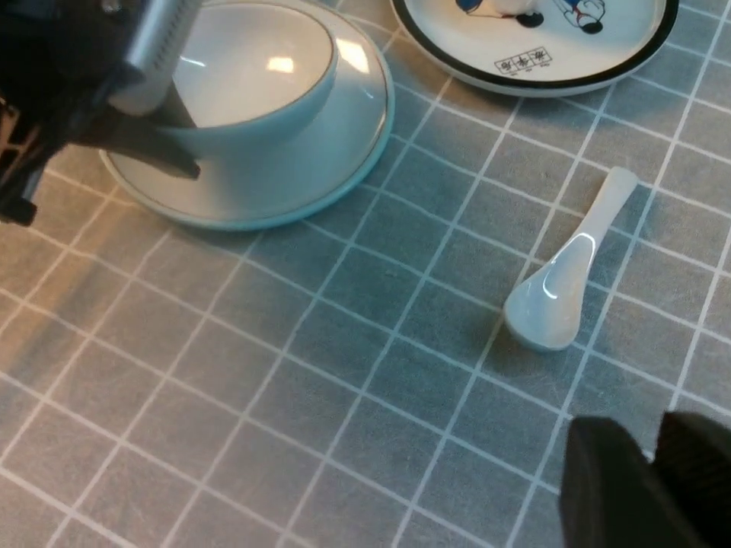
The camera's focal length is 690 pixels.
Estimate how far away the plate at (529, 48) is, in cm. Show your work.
Physical size ≈ 14.9 cm
Edge pixels: (421, 48), (659, 48)
Size in the image = 659 - 421 = 238 px
Depth = focal length * physical size / size in the image = 690 * 14.9 / 238 = 43.2 cm
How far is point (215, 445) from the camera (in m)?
0.350
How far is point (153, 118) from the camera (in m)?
0.325
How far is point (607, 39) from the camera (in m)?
0.459
